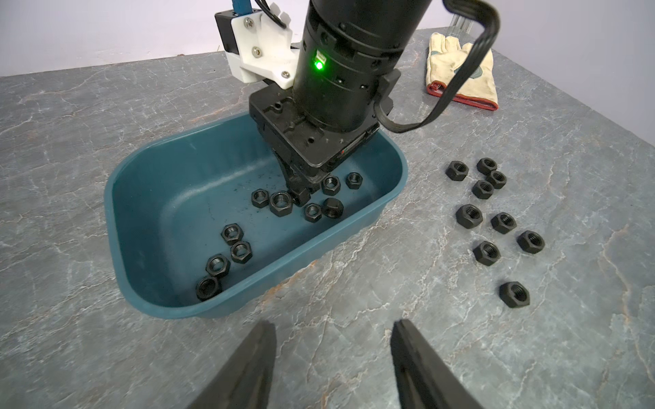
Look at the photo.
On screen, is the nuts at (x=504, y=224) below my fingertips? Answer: no
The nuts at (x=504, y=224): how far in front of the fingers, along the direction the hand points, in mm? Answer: 161
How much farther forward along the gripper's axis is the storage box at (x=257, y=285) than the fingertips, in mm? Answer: 58
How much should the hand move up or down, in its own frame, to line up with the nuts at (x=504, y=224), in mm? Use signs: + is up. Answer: -53
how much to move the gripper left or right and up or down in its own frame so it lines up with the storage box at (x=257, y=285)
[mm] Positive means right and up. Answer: (-52, -36)
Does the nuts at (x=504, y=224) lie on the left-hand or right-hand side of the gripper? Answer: right
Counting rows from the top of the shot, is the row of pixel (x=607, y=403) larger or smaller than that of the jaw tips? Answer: larger
